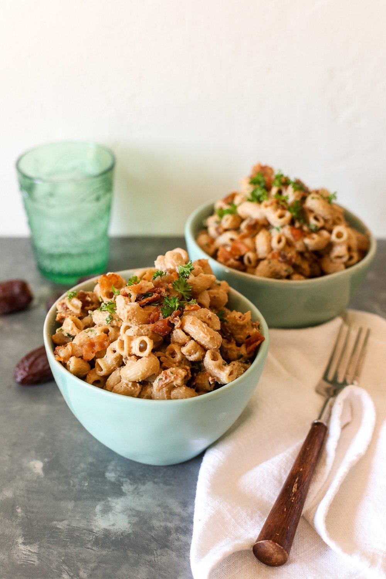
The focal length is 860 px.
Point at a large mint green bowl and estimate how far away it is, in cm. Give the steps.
Position in the image: (158, 415)
Edge pixels: (71, 408), (248, 400)
Span in the image = √((248 - 71)² + (408 - 400)²) = 177 px
Actual span ≈ 10.6 cm
Depth = focal length · actual span / span in the image = 860 · 10.6 / 177 = 51.5 cm
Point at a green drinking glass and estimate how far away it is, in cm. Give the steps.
Position in the image: (68, 207)
Edge pixels: (65, 142), (73, 284)
Span in the image = √((73 - 65)² + (284 - 142)²) = 142 px
Actual span ≈ 12.5 cm
Depth = focal length · actual span / span in the image = 860 · 12.5 / 142 = 75.7 cm
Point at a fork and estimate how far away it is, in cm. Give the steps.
Position in the image: (308, 454)
Edge pixels: (266, 564), (360, 327)
Span in the image = √((360 - 266)² + (564 - 327)²) = 255 px
Actual span ≈ 15.4 cm
Depth = focal length · actual span / span in the image = 860 · 15.4 / 255 = 51.9 cm
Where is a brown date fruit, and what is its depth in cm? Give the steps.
Position in the image: (33, 368)
Edge pixels: (18, 383), (46, 355)
Span in the image = √((46 - 18)² + (383 - 355)²) = 40 px
Actual span ≈ 2.8 cm
Depth = focal length · actual span / span in the image = 860 · 2.8 / 40 = 60.2 cm
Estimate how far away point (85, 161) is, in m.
0.78
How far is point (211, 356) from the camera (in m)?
0.52
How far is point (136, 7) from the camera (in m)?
0.70
